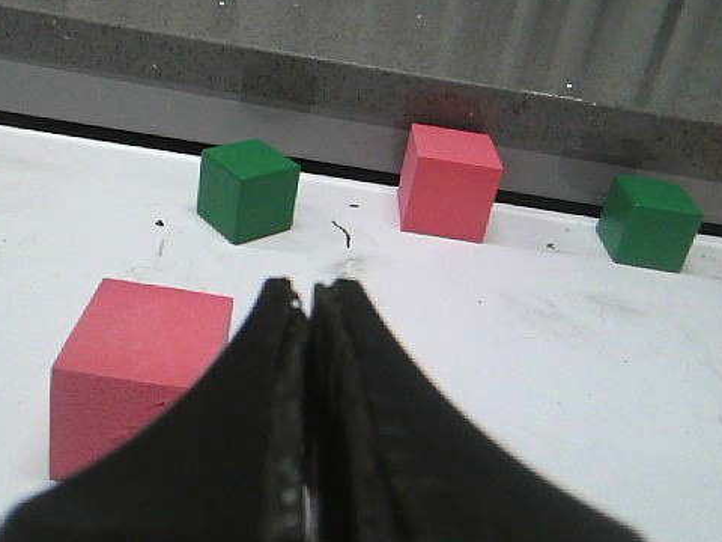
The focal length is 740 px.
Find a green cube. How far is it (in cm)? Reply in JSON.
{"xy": [247, 178], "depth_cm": 46.2}
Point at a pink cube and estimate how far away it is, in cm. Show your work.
Location: (450, 175)
Edges: (442, 235), (458, 131)
Size in pixels = sqrt((458 - 442)^2 + (235 - 131)^2) = 105 px
Actual size: about 7.9 cm
Distance = focal length * actual size / size in pixels = 740 * 7.9 / 105 = 55.7 cm
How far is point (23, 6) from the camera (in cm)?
55.4
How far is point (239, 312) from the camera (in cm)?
41.9
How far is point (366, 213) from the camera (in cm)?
54.8
